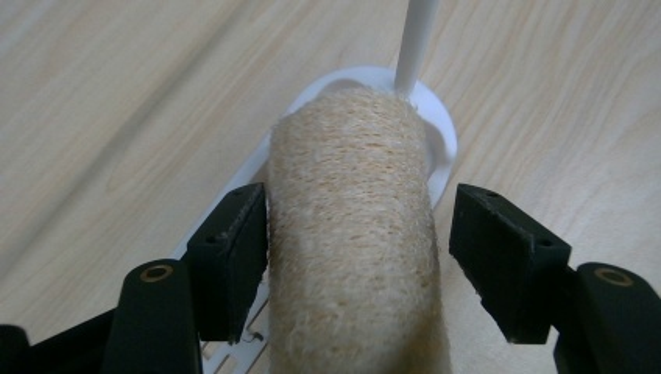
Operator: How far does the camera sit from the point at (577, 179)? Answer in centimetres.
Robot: 13.2 centimetres
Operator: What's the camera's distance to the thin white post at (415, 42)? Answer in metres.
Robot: 0.100 metres
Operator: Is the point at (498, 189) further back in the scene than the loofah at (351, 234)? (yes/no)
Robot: Yes
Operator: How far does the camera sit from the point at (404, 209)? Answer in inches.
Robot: 2.9 inches
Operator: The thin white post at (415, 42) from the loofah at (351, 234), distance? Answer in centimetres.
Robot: 6.5 centimetres
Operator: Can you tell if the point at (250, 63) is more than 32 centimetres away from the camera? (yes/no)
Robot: No
